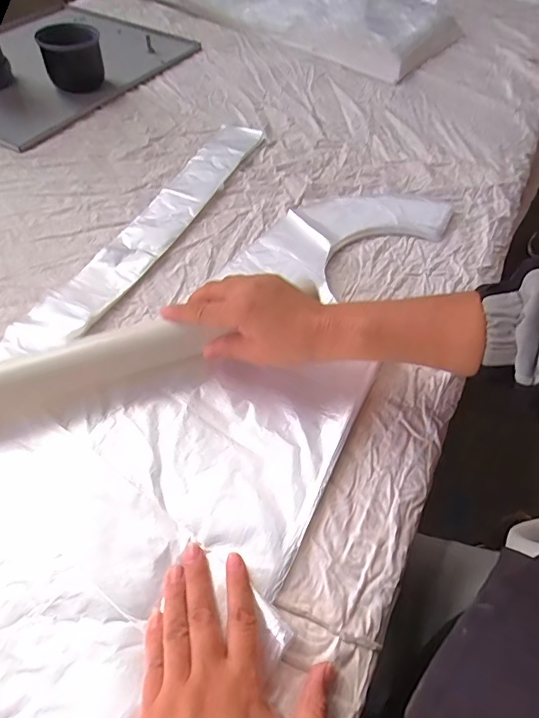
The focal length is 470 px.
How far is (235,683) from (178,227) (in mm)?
430

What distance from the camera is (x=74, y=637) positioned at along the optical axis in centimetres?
28.6

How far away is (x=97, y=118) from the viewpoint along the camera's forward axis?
0.678m

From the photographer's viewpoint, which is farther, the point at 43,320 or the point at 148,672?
the point at 43,320

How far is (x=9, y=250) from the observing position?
1.631 ft

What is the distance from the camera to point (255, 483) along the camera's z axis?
352 mm

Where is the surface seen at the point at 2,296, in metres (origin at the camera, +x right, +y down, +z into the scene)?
(-0.263, -0.062, 0.456)

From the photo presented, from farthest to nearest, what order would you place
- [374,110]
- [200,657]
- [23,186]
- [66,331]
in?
[374,110], [23,186], [66,331], [200,657]

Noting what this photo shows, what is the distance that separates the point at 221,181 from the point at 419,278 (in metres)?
0.273

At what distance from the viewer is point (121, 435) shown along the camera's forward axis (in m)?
0.367

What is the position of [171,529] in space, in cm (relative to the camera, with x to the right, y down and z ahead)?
(-6.9, 12.1, 32.9)

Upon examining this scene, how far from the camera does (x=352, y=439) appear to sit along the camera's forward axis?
1.253ft

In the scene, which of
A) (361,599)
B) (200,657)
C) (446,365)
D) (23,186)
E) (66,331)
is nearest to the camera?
(200,657)

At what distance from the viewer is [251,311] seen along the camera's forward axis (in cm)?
35.4

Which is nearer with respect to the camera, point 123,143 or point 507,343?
point 507,343

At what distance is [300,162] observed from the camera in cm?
61.9

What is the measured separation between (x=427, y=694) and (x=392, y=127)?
0.714 metres

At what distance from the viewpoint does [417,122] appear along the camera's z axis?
71.1cm

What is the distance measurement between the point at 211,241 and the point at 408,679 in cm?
45.5

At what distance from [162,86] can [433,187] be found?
1.539 feet

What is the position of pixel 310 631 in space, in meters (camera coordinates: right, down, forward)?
(0.027, 0.175, 0.302)

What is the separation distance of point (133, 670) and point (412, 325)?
291 millimetres
